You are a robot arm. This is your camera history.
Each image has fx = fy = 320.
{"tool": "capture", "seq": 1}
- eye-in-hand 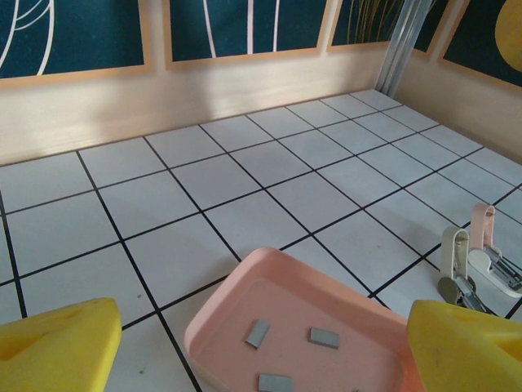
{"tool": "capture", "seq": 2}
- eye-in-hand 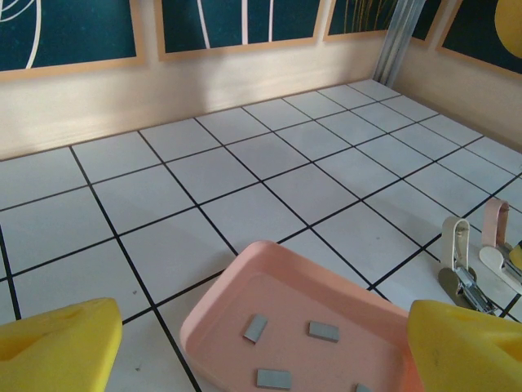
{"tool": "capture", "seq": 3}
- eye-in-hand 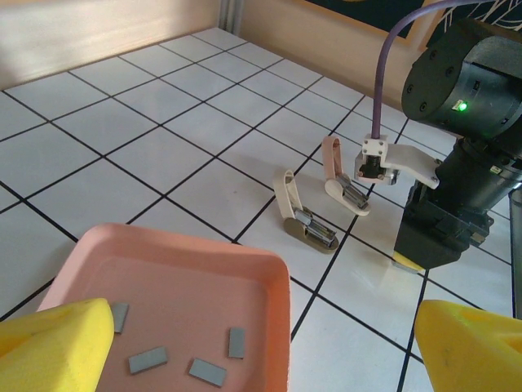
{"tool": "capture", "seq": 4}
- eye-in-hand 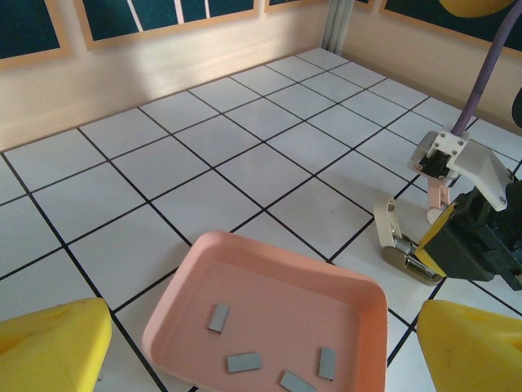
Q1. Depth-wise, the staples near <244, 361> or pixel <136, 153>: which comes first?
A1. The staples near <244, 361>

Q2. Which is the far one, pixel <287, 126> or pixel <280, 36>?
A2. Pixel <280, 36>

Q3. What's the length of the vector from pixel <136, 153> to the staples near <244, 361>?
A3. About 314 millimetres

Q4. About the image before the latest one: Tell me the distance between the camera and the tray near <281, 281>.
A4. About 292 millimetres

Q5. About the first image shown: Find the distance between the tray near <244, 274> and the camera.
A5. About 315 millimetres

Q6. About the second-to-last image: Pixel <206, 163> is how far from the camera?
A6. About 429 millimetres

